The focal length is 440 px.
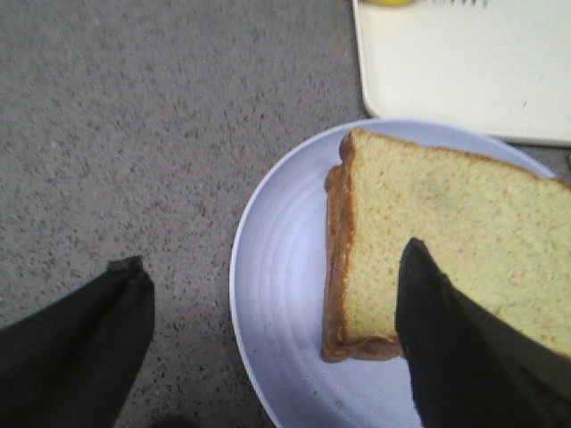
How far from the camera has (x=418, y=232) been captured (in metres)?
0.214

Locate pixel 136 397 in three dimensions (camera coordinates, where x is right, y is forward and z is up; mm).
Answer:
(-73, 217, -100)

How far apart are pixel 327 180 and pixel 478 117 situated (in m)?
0.144

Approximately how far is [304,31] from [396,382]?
0.282 meters

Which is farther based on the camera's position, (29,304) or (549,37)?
(549,37)

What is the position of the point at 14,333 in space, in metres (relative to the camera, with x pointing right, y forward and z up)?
(-0.043, 0.071, -0.022)

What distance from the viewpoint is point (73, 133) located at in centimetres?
29.5

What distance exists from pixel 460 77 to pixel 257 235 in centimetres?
22.6

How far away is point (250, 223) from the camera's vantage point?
9.55 inches

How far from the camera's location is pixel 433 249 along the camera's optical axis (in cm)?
21.1

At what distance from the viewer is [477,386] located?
0.077m

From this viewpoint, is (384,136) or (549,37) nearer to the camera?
(384,136)

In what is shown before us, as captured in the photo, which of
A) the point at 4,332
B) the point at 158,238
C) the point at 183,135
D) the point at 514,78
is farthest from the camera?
the point at 514,78

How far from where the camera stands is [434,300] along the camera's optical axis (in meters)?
0.092

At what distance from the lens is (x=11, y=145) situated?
28.5 cm

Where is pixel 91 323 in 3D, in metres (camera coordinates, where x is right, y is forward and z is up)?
(-0.035, 0.079, -0.023)

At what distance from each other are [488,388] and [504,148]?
0.241 metres

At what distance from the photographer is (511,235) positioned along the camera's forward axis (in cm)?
21.9

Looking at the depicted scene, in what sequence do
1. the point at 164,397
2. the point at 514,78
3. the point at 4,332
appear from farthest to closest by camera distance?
the point at 514,78
the point at 164,397
the point at 4,332

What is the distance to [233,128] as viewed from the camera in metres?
0.310

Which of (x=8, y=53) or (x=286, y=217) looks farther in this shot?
(x=8, y=53)

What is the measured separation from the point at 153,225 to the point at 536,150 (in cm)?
27.4

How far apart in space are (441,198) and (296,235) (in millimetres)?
87
